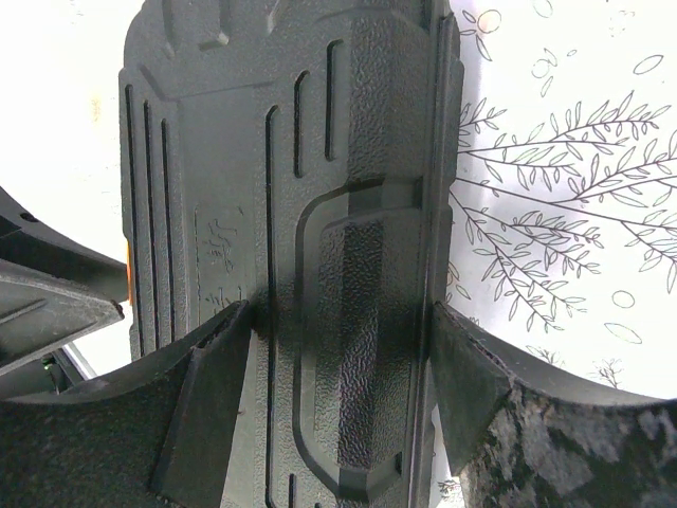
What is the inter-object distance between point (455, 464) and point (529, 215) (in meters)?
0.087

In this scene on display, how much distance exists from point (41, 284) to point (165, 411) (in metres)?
0.164

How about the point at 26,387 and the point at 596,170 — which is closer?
the point at 596,170

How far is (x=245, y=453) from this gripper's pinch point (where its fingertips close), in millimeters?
68

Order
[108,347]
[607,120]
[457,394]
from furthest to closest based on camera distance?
[108,347]
[607,120]
[457,394]

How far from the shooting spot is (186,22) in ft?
0.495

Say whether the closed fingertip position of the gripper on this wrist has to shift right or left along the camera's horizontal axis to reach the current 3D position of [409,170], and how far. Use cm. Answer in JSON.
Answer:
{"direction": "right", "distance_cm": 2.0}

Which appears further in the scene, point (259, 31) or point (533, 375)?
point (259, 31)

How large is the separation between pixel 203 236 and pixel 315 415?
7.8 centimetres

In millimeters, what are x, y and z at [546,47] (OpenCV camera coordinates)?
(68, -70, 135)

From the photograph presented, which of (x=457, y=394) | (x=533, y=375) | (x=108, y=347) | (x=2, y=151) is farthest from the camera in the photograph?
(x=2, y=151)

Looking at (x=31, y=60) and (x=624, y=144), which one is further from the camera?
(x=31, y=60)

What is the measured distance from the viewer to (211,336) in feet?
0.352

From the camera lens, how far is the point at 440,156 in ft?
0.414

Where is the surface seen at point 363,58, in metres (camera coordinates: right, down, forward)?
(0.005, -0.051, 0.106)

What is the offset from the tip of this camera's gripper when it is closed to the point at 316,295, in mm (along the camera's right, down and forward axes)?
(-7, -8, -27)

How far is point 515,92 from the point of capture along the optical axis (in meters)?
0.143

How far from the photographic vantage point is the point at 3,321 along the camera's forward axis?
0.197 metres

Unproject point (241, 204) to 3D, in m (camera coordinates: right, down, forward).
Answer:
(-0.034, -0.018, 0.142)

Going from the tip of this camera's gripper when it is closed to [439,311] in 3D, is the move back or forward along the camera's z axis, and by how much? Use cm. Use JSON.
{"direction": "back", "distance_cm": 1.8}

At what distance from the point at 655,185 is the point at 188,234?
16.1 cm

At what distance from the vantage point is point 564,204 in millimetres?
139

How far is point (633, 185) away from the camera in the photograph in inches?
5.00

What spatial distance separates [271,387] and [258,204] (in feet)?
0.207

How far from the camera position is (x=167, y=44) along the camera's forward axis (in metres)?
0.158

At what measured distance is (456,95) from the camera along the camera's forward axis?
0.134 metres
